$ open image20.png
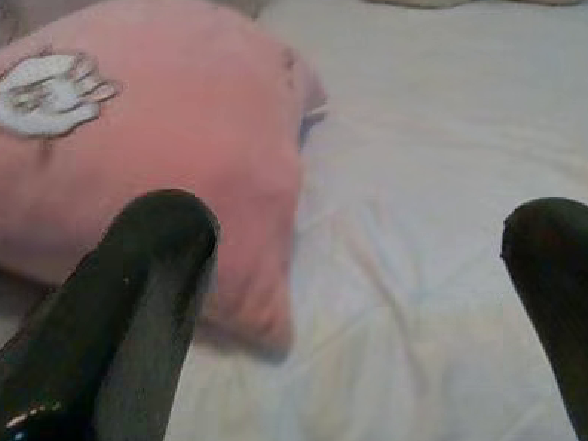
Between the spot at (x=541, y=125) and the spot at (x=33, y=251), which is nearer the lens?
spot at (x=33, y=251)
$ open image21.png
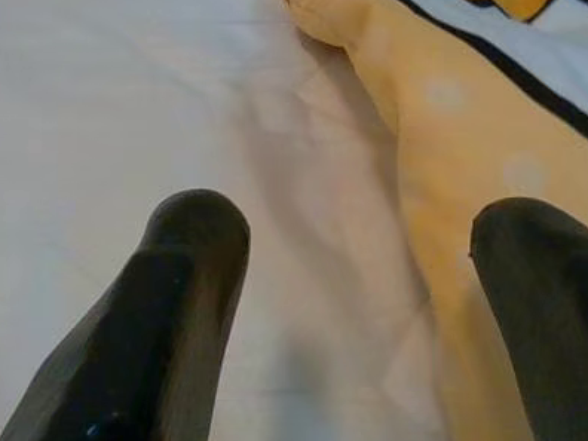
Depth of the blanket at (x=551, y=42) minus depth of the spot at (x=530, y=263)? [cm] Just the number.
7.8
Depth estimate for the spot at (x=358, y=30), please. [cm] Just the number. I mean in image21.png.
18.4
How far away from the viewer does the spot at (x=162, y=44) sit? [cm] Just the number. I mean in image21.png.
26.1
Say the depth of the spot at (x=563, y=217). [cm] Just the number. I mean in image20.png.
9.1
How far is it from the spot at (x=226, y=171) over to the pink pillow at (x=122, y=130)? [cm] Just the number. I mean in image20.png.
6.8
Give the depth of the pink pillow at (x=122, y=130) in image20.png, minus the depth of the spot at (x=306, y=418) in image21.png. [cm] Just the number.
19.8
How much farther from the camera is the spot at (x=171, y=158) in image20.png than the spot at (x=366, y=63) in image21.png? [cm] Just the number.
19.2
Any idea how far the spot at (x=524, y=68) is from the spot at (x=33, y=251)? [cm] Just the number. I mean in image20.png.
71.6
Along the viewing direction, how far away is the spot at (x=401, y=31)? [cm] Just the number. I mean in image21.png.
16.6
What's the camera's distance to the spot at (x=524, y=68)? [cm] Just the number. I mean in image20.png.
83.6
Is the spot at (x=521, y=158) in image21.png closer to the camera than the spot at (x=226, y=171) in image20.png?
Yes.
